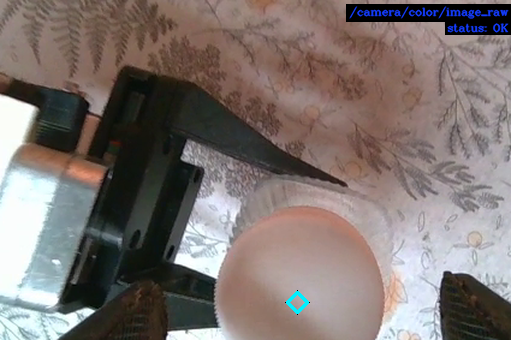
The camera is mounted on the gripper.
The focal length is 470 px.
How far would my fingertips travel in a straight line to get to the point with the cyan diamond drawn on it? 1.1 cm
